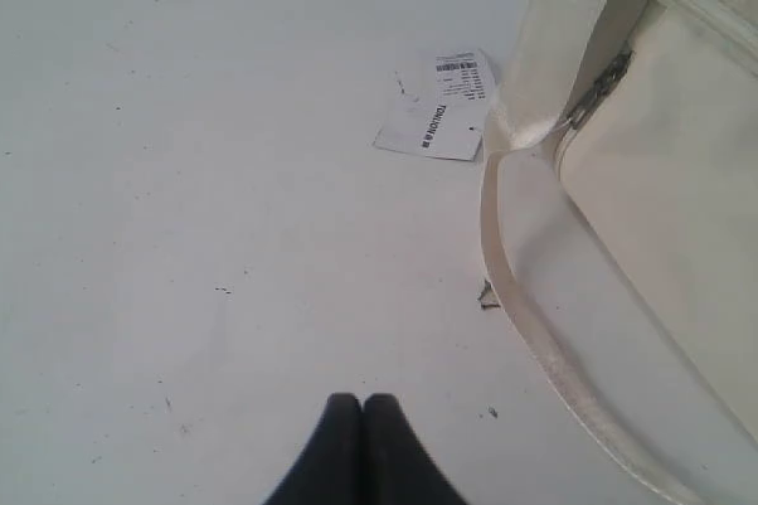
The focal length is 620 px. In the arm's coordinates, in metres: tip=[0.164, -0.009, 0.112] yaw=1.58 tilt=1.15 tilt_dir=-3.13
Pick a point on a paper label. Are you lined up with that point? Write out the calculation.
Paper label: pixel (437, 113)
Where the gripper would land, going straight down: below the image
Error right in the image ≈ 0.055 m
Error up in the image ≈ 0.311 m
Image right, in the arm's axes = (cos(yaw), sin(yaw)) = (cos(1.58), sin(1.58)) = (-0.009, 1.000)
Image up, in the arm's axes = (-sin(yaw), cos(yaw)) = (-1.000, -0.009)
Move = error right · image right + error up · image up = 0.055 · (-0.009, 1.000) + 0.311 · (-1.000, -0.009) = (-0.311, 0.052) m
Goal = tip + move = (0.164, -0.009) + (-0.311, 0.052) = (-0.147, 0.043) m
Length of the move = √((-0.311)² + 0.052²) = 0.315 m
Lined up (within 0.02 m)? 0.315 ≥ 0.02, so no
